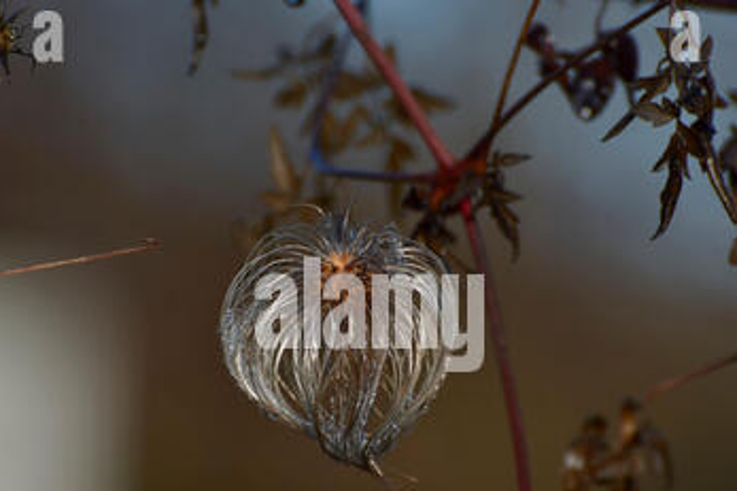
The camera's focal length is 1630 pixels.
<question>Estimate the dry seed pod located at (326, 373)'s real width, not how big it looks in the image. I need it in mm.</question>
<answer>around 43 millimetres</answer>
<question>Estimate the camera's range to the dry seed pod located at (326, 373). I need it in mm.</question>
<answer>around 269 millimetres</answer>
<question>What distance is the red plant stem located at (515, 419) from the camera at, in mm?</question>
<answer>around 305 millimetres</answer>
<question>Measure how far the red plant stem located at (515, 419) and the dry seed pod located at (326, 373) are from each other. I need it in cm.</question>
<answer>around 5.1 centimetres</answer>
